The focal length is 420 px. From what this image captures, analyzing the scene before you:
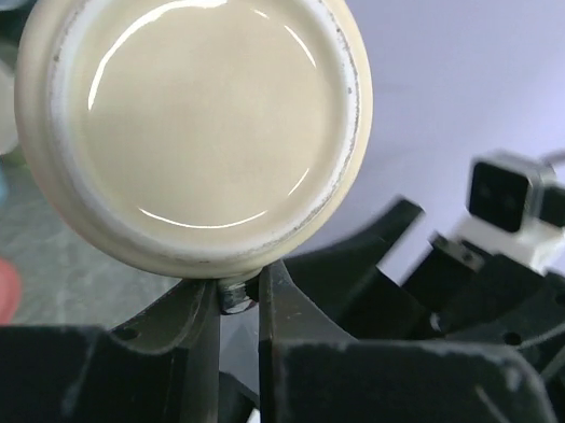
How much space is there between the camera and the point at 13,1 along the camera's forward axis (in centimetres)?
34.2

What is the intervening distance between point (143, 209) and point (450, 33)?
51.6 cm

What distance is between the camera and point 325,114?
0.345 feet

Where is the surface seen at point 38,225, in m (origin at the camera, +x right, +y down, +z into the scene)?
(-0.260, 0.015, 0.435)

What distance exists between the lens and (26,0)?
0.36 m

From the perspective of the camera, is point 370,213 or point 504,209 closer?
point 504,209

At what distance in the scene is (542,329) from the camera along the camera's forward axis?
0.645ft

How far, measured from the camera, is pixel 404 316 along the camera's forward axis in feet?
0.86

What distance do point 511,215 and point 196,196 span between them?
0.731 feet

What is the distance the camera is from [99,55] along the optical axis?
0.291ft

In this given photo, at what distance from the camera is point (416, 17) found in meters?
0.51

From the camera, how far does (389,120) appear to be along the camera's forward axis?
1.869 ft

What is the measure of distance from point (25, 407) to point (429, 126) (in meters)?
0.58

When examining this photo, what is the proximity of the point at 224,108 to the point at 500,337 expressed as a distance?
0.17 meters

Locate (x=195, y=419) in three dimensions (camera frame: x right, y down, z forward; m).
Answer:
(-0.016, 0.038, 0.076)

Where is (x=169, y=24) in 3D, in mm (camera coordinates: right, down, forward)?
(-25, -41, 91)

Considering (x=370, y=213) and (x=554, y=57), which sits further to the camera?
(x=370, y=213)

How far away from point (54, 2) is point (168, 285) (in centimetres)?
55.2

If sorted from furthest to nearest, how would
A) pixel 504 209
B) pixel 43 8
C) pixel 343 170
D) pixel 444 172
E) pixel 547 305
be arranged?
pixel 444 172
pixel 504 209
pixel 547 305
pixel 343 170
pixel 43 8

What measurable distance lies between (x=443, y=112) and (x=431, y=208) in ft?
0.45

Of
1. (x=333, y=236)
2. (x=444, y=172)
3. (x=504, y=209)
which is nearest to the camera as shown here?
(x=504, y=209)

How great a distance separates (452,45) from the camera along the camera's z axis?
512 millimetres

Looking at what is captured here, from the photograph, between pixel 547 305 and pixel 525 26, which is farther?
pixel 525 26
